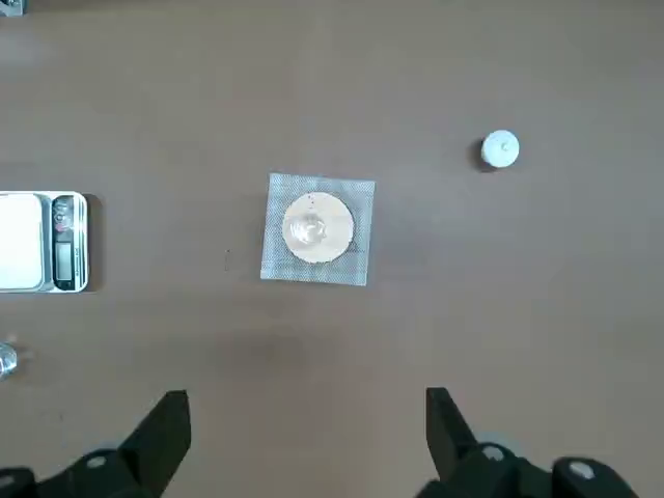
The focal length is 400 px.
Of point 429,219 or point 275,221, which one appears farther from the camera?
point 429,219

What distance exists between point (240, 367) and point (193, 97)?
414 mm

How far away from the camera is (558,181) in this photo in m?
0.598

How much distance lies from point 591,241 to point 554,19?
1.102 ft

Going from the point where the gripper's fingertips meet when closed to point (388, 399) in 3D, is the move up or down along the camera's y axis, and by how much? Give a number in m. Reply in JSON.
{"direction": "down", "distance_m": 0.172}

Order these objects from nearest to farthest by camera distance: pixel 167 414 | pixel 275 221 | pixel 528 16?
1. pixel 167 414
2. pixel 275 221
3. pixel 528 16

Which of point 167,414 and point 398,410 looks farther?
point 398,410

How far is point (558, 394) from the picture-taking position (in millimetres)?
606

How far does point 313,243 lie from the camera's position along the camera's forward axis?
465mm

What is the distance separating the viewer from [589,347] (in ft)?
1.980

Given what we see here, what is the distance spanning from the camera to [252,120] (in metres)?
0.600

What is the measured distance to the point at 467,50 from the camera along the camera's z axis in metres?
0.595

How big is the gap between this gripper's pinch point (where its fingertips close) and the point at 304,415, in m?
0.496

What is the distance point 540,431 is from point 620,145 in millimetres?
447

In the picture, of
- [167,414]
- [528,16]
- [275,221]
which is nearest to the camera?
[167,414]

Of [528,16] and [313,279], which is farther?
[528,16]

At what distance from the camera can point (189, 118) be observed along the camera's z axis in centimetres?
60.0

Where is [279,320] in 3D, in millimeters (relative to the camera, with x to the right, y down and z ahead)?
(-81, 105, 607)

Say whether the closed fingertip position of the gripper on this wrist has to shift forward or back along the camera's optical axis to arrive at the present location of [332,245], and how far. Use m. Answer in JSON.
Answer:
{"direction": "forward", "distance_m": 0.313}

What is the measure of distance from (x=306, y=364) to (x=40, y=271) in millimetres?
407

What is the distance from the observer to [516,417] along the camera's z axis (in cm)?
60.7

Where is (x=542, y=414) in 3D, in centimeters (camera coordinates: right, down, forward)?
(31.8, 24.9, 60.7)

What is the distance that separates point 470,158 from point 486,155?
0.120 ft

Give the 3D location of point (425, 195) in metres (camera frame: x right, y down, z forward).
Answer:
(0.138, -0.082, 0.601)

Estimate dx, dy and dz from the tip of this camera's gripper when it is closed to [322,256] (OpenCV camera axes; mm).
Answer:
(-5, -48, 312)

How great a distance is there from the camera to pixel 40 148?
1.977 feet

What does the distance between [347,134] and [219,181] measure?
20.3 centimetres
